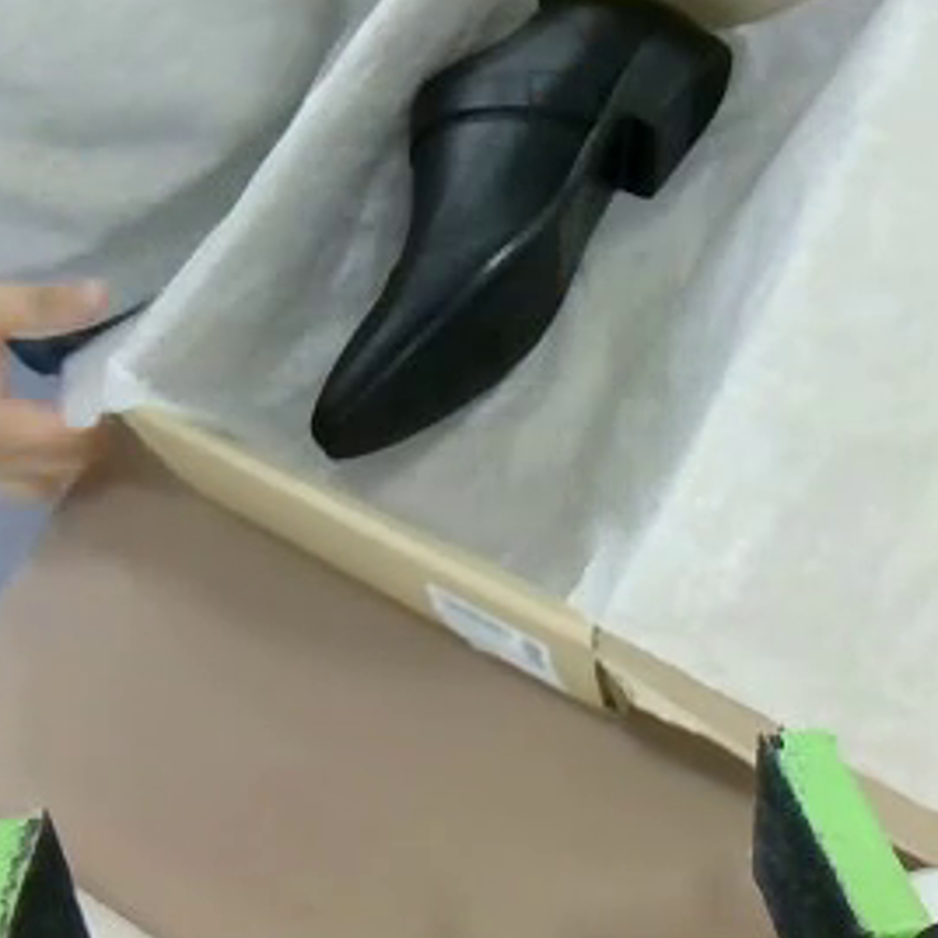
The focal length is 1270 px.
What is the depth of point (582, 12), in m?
0.559
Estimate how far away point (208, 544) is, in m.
0.576
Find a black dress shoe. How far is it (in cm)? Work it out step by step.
Pixel: (579, 110)
Edges: (411, 158), (570, 284)
Size in pixels = sqrt((570 - 411)**2 + (284 - 158)**2) = 203 px
Physical size ~ 8.9 cm
Distance = focal length * physical size / size in pixels = 1270 * 8.9 / 203 = 55.7 cm
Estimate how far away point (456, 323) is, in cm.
51.5
